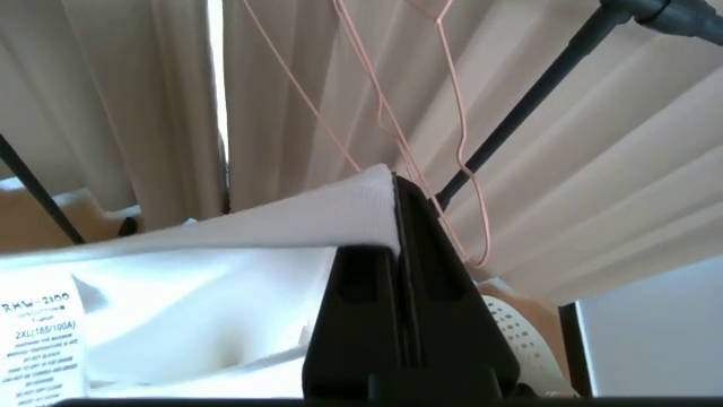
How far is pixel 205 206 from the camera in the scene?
105.9 centimetres

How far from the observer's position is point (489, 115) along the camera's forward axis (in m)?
0.741

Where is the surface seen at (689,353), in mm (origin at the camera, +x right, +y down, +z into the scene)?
(961, 432, 1064)

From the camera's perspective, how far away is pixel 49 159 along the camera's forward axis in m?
1.010

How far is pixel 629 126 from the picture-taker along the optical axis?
671 millimetres

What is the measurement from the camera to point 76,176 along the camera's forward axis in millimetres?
1068

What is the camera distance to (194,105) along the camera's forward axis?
2.463 ft

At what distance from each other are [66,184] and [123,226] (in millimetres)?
209

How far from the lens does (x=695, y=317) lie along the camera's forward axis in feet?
3.508

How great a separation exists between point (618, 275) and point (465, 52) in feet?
3.599

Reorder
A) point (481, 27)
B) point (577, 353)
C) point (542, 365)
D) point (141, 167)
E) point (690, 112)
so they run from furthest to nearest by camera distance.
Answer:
1. point (577, 353)
2. point (542, 365)
3. point (141, 167)
4. point (690, 112)
5. point (481, 27)

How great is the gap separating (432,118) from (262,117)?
35.7 centimetres

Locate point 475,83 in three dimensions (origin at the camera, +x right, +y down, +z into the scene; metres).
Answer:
(0.214, -0.229, 0.685)

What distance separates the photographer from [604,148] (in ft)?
2.365

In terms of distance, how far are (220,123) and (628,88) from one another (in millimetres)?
783

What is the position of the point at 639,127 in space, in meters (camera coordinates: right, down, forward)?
(0.509, -0.143, 0.662)

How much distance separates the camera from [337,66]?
2.053ft

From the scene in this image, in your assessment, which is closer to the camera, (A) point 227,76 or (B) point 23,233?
(A) point 227,76

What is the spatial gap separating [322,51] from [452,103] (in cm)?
25.9

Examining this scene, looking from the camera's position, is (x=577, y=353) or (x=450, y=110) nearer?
(x=450, y=110)

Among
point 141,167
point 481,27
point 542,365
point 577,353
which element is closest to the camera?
point 481,27

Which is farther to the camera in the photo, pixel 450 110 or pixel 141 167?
pixel 141 167

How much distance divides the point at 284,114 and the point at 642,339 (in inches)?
52.33
